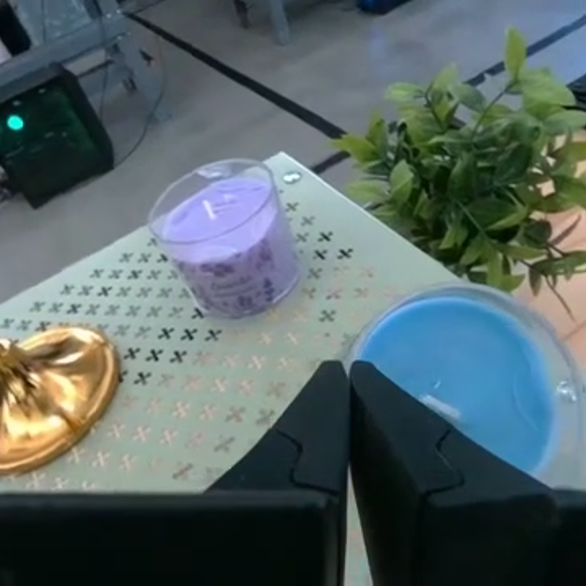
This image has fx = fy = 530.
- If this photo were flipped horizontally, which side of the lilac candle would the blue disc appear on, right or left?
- left
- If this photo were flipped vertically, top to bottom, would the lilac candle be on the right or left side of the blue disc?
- left
